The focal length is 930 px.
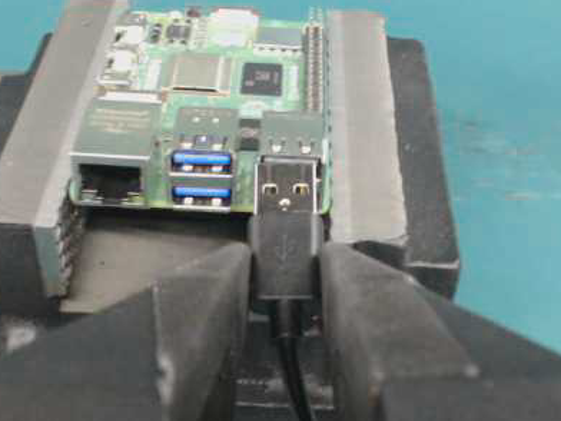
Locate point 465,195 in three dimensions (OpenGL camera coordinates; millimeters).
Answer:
(59, 5, -294)

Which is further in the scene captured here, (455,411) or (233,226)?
(233,226)

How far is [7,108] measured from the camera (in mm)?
235

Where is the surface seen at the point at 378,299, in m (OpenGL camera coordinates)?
(0.012, -0.011, -0.114)

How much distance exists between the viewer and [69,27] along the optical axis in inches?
10.02

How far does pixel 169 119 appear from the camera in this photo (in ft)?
0.729

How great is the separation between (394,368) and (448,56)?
0.287 m

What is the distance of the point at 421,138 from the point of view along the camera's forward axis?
235 millimetres

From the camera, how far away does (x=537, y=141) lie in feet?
1.049

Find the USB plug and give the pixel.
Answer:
(288, 245)

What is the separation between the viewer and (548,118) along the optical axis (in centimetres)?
33.1

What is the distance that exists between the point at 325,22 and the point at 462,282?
84 mm

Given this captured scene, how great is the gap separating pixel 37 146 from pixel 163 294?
4.20 inches

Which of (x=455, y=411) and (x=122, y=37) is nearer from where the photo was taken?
(x=455, y=411)

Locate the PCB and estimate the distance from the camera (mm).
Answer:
[206,73], 237 mm

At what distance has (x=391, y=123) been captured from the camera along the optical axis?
8.95 inches

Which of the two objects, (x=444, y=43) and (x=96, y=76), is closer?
(x=96, y=76)

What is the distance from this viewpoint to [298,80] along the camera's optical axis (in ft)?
0.789

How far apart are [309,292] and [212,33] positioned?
11.3 centimetres
